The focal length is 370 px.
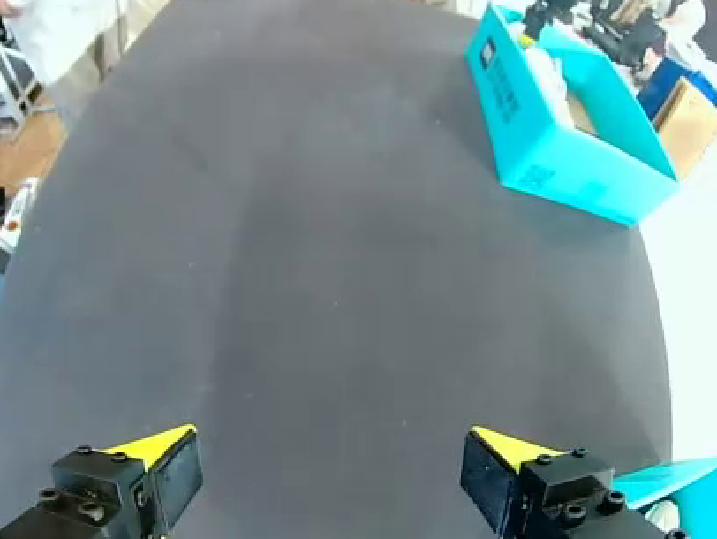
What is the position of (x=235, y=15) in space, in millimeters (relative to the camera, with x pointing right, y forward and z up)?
(-234, 592, 520)

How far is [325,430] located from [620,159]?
1.647ft

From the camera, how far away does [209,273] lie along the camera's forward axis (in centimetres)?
36.6

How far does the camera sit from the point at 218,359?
1.088ft

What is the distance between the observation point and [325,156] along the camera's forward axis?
0.46 meters

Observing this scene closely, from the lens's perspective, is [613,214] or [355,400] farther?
[613,214]

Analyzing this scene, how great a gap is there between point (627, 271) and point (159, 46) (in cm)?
89.5

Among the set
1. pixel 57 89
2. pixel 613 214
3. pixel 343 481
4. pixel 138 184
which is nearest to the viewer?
pixel 343 481

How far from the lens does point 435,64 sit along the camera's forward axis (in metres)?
0.61

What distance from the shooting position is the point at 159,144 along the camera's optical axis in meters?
0.42

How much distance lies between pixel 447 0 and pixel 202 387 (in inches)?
49.73

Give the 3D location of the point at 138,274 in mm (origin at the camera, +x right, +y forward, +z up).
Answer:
(-235, 349, -2)

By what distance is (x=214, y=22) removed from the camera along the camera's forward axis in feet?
1.88

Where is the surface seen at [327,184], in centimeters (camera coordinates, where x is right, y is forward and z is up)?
(-3.6, 44.1, 10.3)

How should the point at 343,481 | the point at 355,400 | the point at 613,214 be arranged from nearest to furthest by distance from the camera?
the point at 343,481
the point at 355,400
the point at 613,214

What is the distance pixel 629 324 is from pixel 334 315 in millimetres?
448

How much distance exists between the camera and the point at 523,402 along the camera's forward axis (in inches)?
14.67

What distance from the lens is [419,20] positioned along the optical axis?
2.270 ft

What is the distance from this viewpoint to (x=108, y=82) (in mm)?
465

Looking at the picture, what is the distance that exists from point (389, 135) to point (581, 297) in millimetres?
350

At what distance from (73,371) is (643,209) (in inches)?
32.68

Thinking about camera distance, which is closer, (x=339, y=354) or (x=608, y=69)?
(x=339, y=354)

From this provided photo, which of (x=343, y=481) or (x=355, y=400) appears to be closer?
(x=343, y=481)
